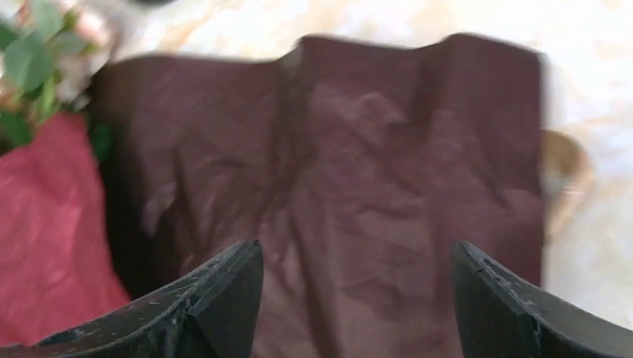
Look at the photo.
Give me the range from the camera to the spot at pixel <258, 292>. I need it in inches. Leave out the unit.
5.7
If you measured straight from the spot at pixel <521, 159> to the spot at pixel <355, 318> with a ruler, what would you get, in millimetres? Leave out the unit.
124
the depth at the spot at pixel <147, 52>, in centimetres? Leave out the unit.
42.0
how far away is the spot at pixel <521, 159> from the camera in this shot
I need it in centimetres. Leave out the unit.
22.9
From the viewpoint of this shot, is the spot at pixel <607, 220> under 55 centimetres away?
yes
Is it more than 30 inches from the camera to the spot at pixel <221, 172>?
no
